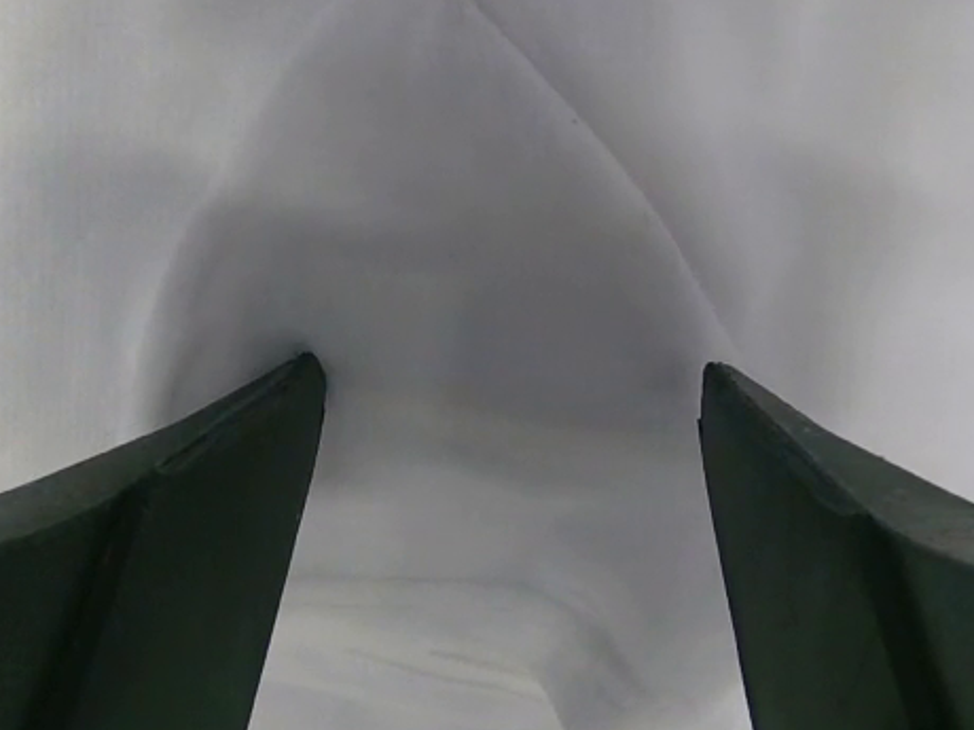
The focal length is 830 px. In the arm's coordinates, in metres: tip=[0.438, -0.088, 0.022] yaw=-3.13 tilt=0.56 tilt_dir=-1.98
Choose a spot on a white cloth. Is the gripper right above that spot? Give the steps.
White cloth: at (619, 89)
Spot straight below the gripper: (502, 371)
Error right in the picture ≈ 0.021 m
Error up in the picture ≈ 0.050 m
Picture right, in the arm's axes = (cos(yaw), sin(yaw)) = (cos(-3.13), sin(-3.13)) = (-1.000, -0.012)
Picture up, in the arm's axes = (-sin(yaw), cos(yaw)) = (0.012, -1.000)
Move = error right × picture right + error up × picture up = 0.021 × (-1.000, -0.012) + 0.050 × (0.012, -1.000) = (-0.020, -0.050) m
Goal = tip + move = (0.438, -0.088) + (-0.020, -0.050) = (0.418, -0.138) m
Distance to move = √((-0.020)² + (-0.050)²) = 0.054 m
Lined up (within 0.02 m)? 0.054 ≥ 0.02, so no
